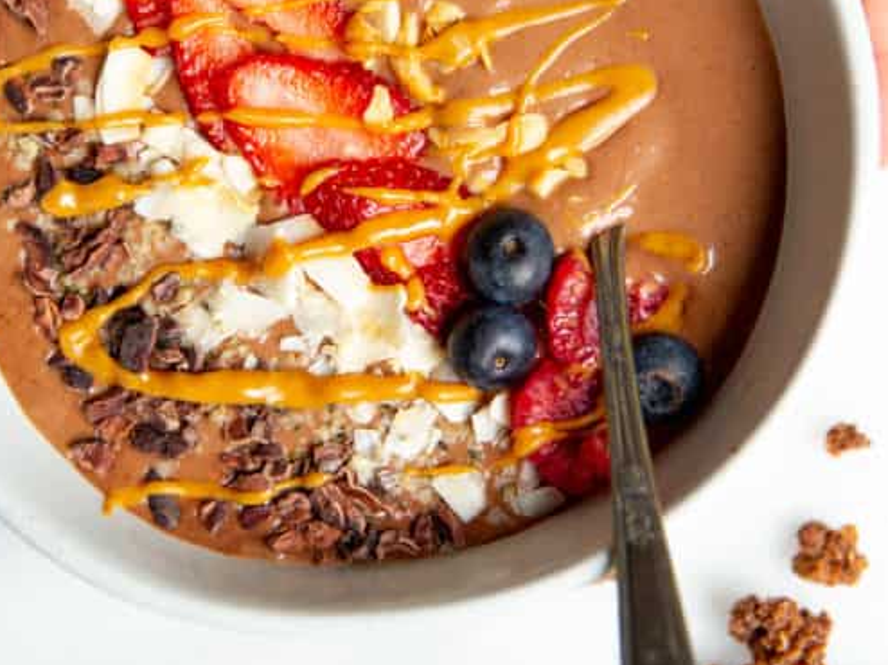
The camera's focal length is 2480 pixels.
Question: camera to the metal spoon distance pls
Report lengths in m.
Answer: 0.370 m

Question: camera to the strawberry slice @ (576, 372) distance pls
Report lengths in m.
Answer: 0.415 m

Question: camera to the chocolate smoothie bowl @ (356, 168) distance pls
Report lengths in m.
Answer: 0.414 m

